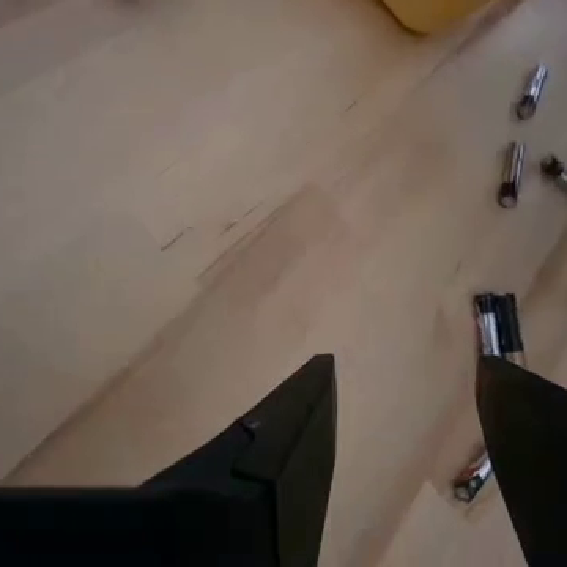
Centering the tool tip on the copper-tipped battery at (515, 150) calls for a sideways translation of 0.086 metres right.
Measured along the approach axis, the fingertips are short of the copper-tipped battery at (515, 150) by 0.231 metres.
